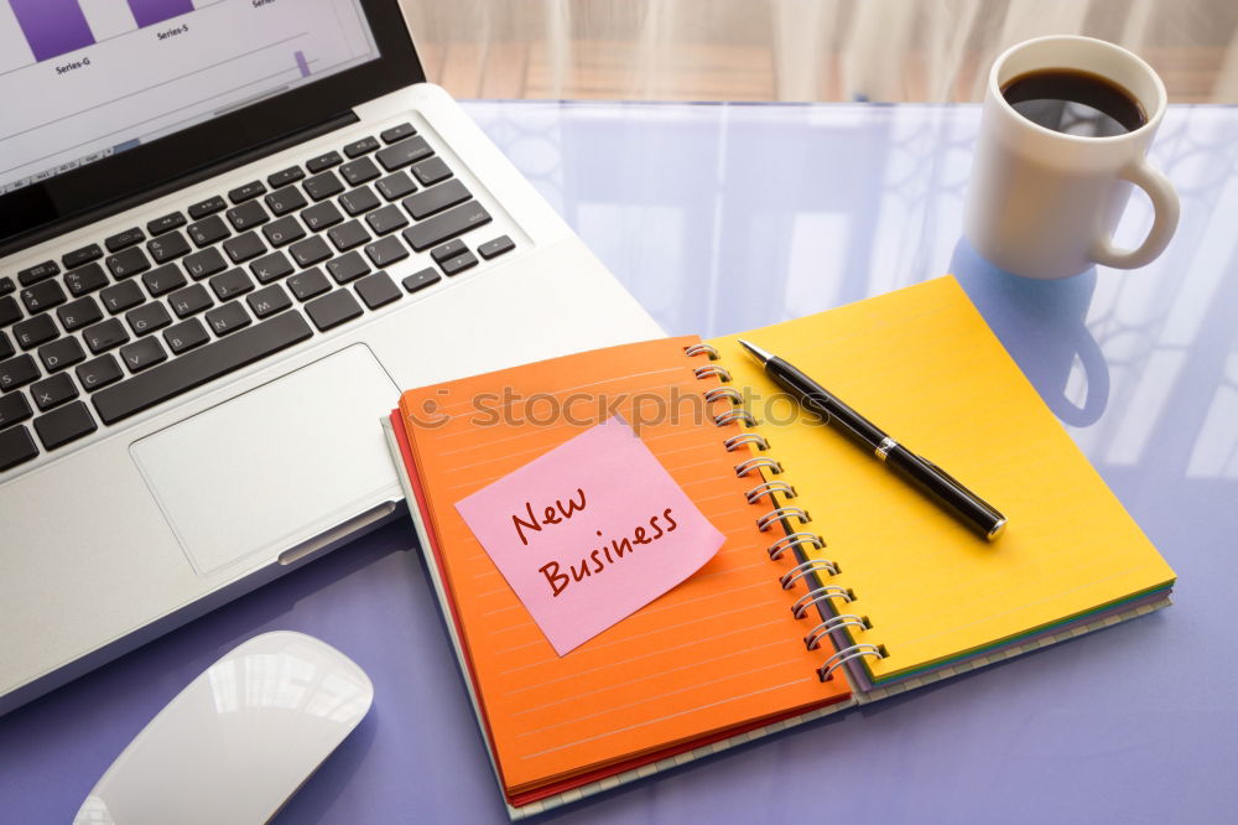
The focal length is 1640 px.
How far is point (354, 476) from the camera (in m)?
0.62
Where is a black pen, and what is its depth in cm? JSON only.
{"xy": [883, 445], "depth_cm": 62.6}
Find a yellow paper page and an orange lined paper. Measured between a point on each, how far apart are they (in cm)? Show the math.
Yellow paper page: at (974, 445), depth ≈ 63.5 cm
Orange lined paper: at (653, 647), depth ≈ 58.2 cm
Gap in the image plane ≈ 14.4 cm
Depth gap = 63.5 - 58.2 = 5.3 cm
Total distance = √(gap in the image plane² + depth gap²) = √(14.4² + 5.3²) = 15.3 cm
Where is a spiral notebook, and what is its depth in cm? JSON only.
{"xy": [787, 538], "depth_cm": 60.5}
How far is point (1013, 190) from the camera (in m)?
0.66
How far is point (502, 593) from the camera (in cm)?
59.2
